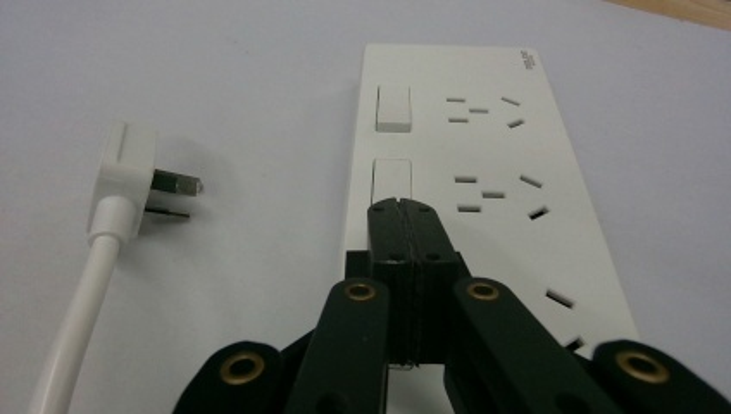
whats closer to the camera the point at 192,30 or the point at 614,145
point at 614,145
Please determine whether the point at 135,197 is closer to the camera than the point at 606,181. (Y/N)
Y
I need the depth offset of the point at 664,66 relative to the point at 71,214, please. Measure in cm. Just the number.
5.5
What is the distance between the camera and the point at 674,178 in cm? Just the number.
16.5
